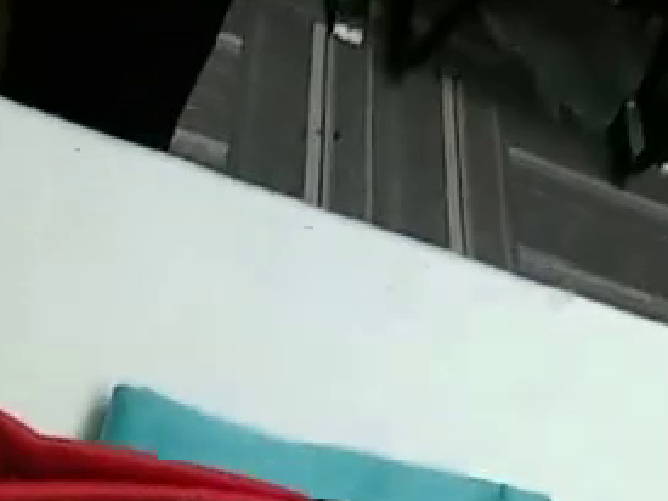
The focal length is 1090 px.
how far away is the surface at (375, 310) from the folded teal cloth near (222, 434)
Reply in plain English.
In the real scene, the folded teal cloth near (222, 434) and the surface at (375, 310) are separated by 4.4 in, point to point.
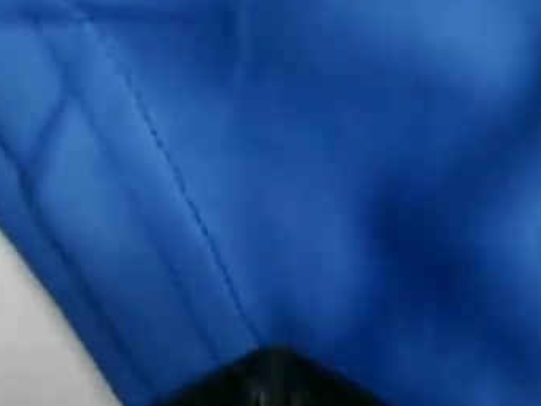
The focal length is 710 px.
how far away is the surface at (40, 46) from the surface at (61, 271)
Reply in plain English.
In the real scene, the surface at (61, 271) and the surface at (40, 46) are separated by 1.6 in, point to point.
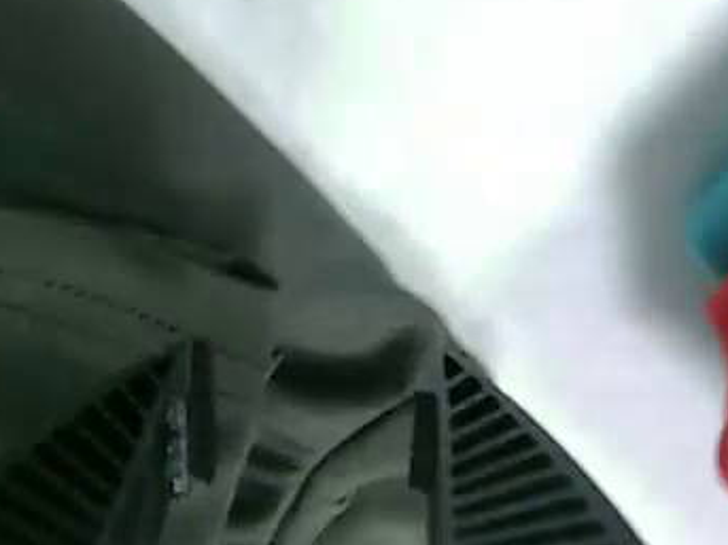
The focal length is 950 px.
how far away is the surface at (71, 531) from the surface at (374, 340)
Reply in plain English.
In the real scene, the surface at (374, 340) and the surface at (71, 531) are separated by 2.9 in, point to point.
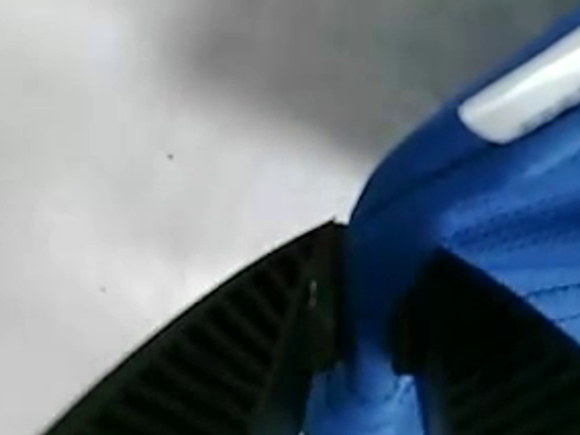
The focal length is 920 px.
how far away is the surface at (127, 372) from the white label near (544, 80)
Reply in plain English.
In the real scene, the white label near (544, 80) and the surface at (127, 372) are separated by 2.3 in, point to point.
